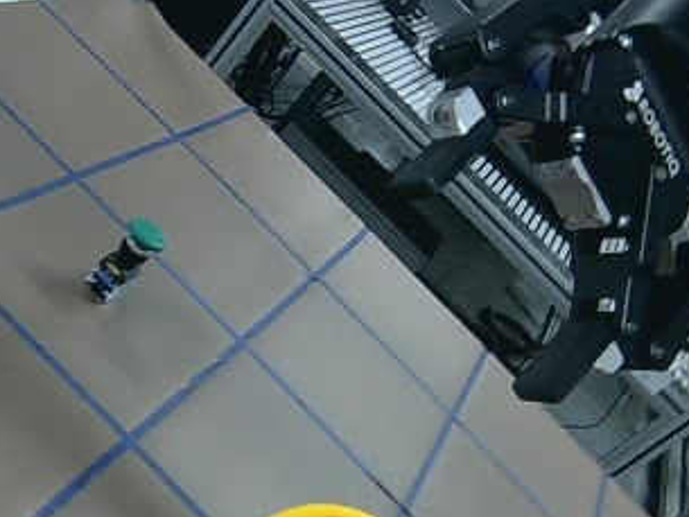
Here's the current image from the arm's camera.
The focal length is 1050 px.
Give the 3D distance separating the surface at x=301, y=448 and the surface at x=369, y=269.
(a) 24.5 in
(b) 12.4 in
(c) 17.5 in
(c) 17.5 in

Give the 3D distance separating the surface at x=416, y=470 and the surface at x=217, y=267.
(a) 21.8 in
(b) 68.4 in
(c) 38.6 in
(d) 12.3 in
(d) 12.3 in

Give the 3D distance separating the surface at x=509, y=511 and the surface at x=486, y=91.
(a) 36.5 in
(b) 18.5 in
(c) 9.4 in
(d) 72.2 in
(a) 36.5 in

